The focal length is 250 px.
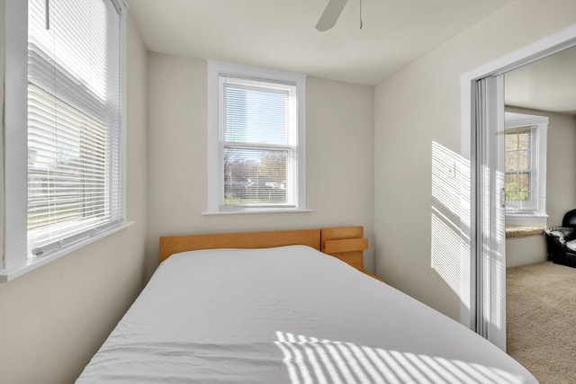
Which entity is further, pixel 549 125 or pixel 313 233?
pixel 313 233

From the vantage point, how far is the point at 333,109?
2826mm

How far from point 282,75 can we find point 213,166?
1202 millimetres

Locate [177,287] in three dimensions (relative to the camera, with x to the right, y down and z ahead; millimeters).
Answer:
(-643, 556, 1435)

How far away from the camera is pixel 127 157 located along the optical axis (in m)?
1.72

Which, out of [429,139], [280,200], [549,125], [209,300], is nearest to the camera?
[209,300]

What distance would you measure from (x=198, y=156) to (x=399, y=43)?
2.07 meters

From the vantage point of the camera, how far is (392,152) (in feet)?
8.88

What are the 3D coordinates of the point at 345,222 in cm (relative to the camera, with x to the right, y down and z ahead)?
(67, 36, 288)

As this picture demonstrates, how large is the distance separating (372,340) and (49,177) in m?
1.34

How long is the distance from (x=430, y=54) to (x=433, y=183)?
1.18 meters

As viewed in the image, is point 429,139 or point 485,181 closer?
point 485,181

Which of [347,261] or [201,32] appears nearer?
[201,32]

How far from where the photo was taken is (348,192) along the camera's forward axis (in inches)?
114

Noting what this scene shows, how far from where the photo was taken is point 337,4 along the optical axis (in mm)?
1181

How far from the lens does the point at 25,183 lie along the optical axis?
2.51ft

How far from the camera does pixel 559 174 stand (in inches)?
64.1

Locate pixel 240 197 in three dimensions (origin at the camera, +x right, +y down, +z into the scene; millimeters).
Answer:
(-485, 55, 2527)

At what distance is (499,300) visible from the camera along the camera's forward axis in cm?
184

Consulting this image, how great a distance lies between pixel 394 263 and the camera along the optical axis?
2697 millimetres

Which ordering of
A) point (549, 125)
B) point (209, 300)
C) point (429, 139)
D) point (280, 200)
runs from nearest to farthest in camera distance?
point (209, 300) → point (549, 125) → point (429, 139) → point (280, 200)

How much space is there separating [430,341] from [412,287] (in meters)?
1.75

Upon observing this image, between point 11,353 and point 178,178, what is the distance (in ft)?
5.68
